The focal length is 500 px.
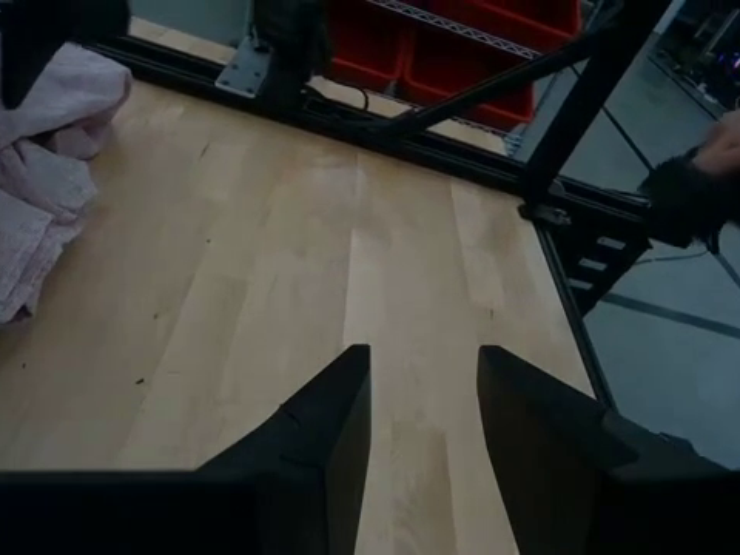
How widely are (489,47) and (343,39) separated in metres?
0.56

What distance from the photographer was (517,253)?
1.958ft

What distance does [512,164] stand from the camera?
0.72m

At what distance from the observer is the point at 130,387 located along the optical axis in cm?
32.9

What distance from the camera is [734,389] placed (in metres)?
1.82

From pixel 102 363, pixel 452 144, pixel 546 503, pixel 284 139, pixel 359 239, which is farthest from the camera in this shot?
pixel 452 144

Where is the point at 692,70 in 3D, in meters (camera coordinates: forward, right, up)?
(5.023, 3.322, 2.135)

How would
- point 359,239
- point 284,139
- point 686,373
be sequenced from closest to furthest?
point 359,239 → point 284,139 → point 686,373

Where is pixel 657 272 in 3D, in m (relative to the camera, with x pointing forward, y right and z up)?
(2.276, 1.337, 0.025)

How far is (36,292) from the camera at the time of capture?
0.31 meters

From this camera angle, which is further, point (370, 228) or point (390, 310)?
point (370, 228)

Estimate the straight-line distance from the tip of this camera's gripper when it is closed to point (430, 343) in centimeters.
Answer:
34.1

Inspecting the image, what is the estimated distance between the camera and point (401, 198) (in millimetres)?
602

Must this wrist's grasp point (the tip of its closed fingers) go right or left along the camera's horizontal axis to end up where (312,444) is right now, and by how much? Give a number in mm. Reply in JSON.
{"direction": "left", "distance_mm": 20}

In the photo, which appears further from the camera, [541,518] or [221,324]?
[221,324]

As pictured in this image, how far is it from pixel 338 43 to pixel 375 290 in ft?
5.49

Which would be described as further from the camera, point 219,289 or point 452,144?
point 452,144

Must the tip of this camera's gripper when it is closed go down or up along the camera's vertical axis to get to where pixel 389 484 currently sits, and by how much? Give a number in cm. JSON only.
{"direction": "down", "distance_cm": 12.1}

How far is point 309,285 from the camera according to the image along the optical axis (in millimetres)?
447

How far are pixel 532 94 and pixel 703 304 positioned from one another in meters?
1.22

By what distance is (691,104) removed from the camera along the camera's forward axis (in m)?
4.89

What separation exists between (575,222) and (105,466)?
2.172 feet

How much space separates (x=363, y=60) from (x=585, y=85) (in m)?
1.42

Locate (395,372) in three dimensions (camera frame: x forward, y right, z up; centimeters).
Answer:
(40.8, 2.1, -7.8)

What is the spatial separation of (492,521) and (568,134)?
508 mm

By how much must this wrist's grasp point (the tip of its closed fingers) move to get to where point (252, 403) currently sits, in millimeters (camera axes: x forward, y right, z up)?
(239, -95, -67)

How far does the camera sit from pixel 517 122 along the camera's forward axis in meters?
2.04
